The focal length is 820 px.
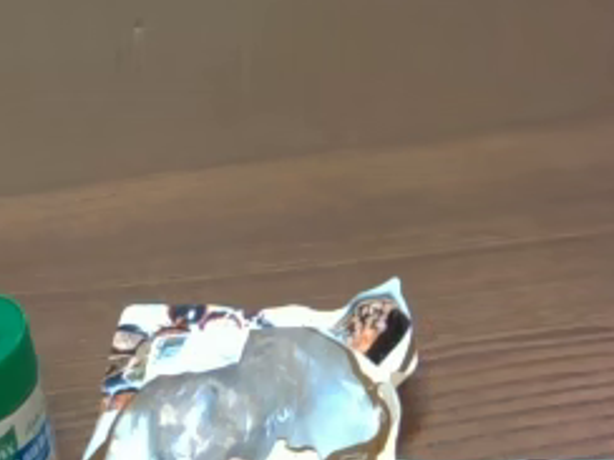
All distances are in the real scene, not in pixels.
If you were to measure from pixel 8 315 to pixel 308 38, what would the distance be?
0.371 m

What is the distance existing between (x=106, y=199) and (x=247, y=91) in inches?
5.29

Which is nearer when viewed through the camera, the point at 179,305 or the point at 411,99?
the point at 179,305

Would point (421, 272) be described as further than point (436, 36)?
No

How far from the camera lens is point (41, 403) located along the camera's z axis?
311 millimetres

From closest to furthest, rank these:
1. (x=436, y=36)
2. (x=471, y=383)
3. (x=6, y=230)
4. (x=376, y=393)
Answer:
(x=376, y=393), (x=471, y=383), (x=6, y=230), (x=436, y=36)

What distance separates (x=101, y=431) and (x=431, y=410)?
14.6 cm

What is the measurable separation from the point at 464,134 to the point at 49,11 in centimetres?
32.9

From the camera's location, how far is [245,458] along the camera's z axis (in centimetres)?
31.7

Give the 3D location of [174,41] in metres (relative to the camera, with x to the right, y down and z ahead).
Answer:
(-0.097, -0.138, 0.591)

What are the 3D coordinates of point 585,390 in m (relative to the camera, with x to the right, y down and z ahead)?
(0.117, 0.070, 0.397)

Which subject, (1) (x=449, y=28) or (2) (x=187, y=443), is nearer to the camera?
(2) (x=187, y=443)

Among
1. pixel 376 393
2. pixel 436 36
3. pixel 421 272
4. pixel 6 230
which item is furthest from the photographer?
pixel 436 36

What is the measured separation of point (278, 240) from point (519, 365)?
0.568 ft

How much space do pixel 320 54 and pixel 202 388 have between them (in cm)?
33.8

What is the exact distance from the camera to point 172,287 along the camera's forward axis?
482mm

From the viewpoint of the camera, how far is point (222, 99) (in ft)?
2.032

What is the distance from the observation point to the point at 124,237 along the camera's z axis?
1.766 ft

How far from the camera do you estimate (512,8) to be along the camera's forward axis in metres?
0.638

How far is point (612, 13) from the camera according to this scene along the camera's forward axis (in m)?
0.656

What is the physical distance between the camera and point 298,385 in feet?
1.152

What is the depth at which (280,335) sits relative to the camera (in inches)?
14.98

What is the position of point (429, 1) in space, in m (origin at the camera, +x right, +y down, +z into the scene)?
(0.084, -0.166, 0.620)
